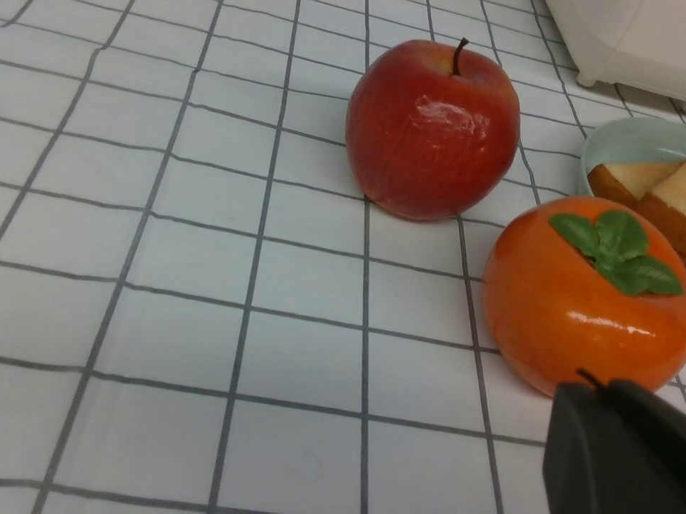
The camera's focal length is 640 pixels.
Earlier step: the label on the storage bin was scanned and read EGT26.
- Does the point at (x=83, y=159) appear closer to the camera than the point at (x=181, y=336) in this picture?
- No
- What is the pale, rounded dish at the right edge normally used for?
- A dish like that is normally used for holding or serving food.
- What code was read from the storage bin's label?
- EGT26
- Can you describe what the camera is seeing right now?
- A red apple and a shiny orange fruit with green leaves on top sit on a white surface with a dark grid pattern. At the right edge is part of a pale bowl-like dish holding brown-edged pieces, with a white object above it. A dark, blurry shape, probably part of the gripper, shows in the bottom right corner.
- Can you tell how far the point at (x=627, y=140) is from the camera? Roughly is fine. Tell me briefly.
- Approximately 40 centimetres.
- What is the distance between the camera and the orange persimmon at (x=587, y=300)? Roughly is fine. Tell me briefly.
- Looks like 22 centimetres.
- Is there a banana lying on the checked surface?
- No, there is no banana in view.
